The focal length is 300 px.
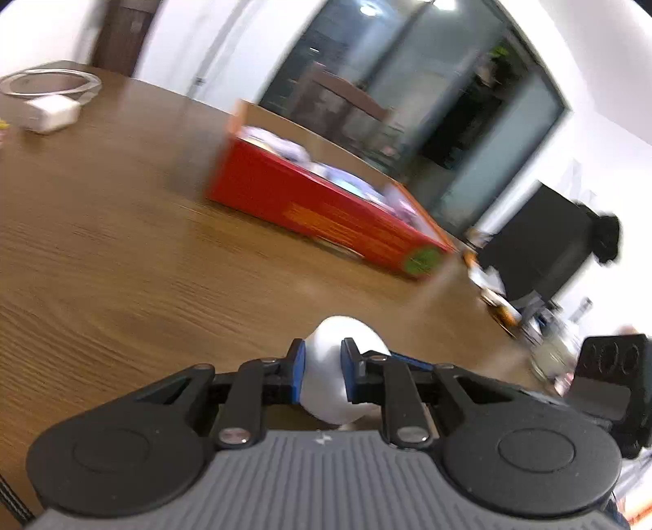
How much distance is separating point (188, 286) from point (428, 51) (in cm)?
227.2

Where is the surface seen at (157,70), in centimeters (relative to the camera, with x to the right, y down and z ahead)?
(-86.7, -105.7, 114.0)

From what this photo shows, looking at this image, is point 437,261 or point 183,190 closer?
point 183,190

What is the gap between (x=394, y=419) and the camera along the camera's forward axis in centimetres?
6.6

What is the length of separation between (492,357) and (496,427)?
413 millimetres

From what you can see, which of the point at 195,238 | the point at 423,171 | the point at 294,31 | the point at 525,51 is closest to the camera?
the point at 195,238

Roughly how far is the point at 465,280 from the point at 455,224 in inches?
92.25

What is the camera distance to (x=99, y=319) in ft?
0.437

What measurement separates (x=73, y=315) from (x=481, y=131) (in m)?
2.774

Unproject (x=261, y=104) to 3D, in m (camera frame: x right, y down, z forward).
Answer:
(-0.417, -1.111, 1.743)

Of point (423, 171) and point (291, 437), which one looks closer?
point (291, 437)

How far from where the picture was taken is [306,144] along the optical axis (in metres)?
0.480

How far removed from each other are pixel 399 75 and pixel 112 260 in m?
2.178

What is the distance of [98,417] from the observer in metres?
0.054

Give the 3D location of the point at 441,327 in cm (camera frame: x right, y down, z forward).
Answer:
(15.0, 6.9, 36.7)

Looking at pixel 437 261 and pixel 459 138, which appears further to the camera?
pixel 459 138

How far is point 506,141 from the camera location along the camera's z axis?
7.020 feet

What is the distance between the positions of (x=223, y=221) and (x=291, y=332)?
12.6 centimetres

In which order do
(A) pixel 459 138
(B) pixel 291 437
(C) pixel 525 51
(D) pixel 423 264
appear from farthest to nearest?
(A) pixel 459 138
(C) pixel 525 51
(D) pixel 423 264
(B) pixel 291 437

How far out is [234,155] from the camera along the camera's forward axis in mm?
254

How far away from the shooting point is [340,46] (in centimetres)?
156.7

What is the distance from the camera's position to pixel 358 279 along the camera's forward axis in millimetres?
333

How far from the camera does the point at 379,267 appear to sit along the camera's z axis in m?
0.391
